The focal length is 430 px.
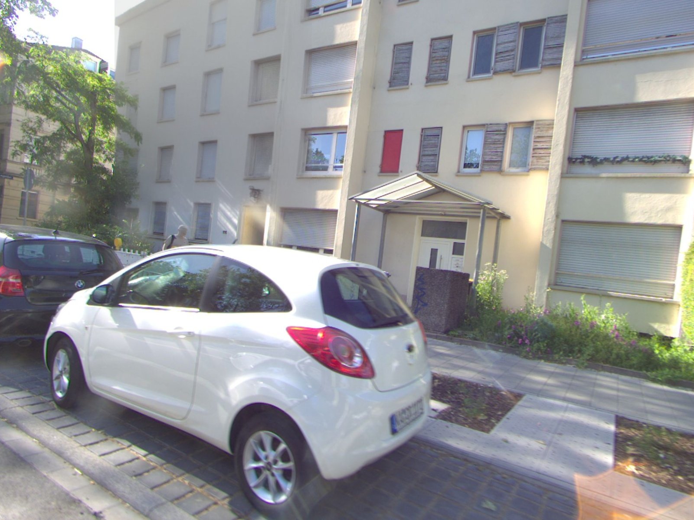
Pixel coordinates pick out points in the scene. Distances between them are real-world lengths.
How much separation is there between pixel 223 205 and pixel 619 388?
16.5 meters

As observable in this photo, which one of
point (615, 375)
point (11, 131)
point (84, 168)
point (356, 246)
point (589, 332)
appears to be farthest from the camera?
point (11, 131)

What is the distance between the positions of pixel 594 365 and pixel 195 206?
1758 centimetres

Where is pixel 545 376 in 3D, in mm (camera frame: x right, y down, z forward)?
(3045, 1723, 6413)

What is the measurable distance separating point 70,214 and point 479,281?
60.5 ft

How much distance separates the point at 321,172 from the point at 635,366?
11.2m

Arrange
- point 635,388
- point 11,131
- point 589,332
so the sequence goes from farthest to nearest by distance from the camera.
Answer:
point 11,131 > point 589,332 > point 635,388

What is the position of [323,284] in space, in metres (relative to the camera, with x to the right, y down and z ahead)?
(-0.15, 0.15, 2.70)

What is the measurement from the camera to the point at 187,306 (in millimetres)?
3694

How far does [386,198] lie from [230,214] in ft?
27.5

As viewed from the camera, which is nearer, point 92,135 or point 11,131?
point 92,135

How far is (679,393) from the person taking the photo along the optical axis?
6.10 m

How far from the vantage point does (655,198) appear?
9814 millimetres

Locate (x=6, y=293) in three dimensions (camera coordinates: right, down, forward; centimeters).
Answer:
(-344, 33, 445)

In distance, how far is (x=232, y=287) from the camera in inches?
116

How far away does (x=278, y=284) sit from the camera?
8.95 feet

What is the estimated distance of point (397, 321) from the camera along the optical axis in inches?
111

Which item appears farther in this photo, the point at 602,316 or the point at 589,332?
the point at 602,316

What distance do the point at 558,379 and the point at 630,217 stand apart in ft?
19.3

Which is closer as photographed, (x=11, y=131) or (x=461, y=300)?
(x=461, y=300)

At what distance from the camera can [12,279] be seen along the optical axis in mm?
4482

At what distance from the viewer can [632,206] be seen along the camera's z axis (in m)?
10.1

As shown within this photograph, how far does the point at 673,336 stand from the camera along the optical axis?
31.0 ft
